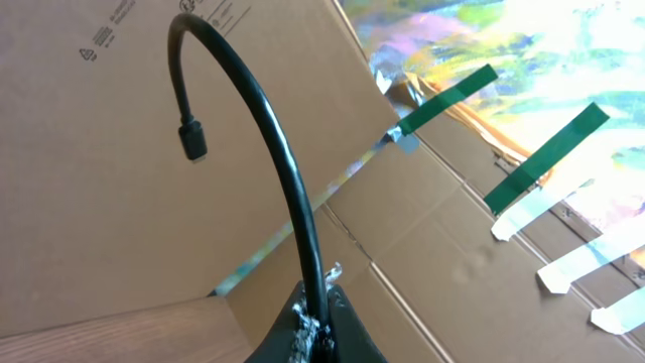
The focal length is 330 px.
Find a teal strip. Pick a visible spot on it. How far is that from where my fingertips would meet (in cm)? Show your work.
Where the fingertips would meet: pixel (320, 298), depth ≈ 9.5 cm
Teal strip: pixel (588, 121), depth ≈ 73.7 cm
Ahead = object depth - fingertip depth = 73.7 - 9.5 = 64.2 cm
Right of the fingertips ≈ 60.3 cm
Down from the fingertips ≈ -17.2 cm
Straight-line distance = sqrt(ahead^2 + right^2 + down^2) = sqrt(64.2^2 + 60.3^2 + (-17.2)^2) = 89.7 cm
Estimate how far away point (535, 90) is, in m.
0.795
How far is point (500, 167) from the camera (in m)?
0.792
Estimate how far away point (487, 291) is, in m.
0.741
